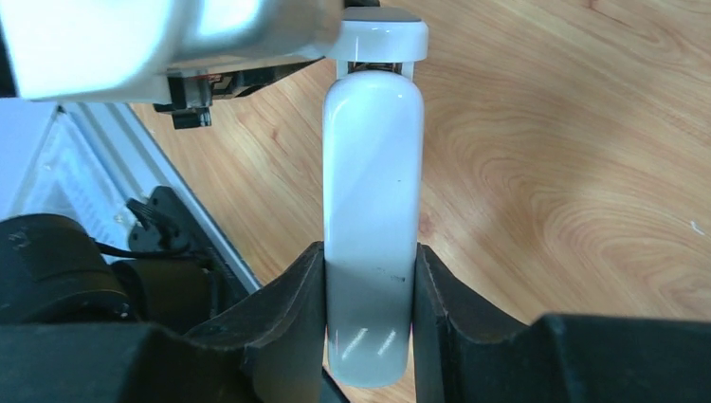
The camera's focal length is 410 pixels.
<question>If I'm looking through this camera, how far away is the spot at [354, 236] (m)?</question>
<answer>0.119 m</answer>
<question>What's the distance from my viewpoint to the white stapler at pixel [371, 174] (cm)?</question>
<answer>11.3 cm</answer>
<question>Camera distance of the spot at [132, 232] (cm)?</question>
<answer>36.5 cm</answer>
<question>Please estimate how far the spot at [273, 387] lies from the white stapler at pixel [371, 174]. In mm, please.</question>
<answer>61 mm</answer>
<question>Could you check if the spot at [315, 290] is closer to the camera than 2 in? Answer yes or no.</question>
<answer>no</answer>
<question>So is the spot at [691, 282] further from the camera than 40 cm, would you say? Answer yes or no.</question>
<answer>no</answer>
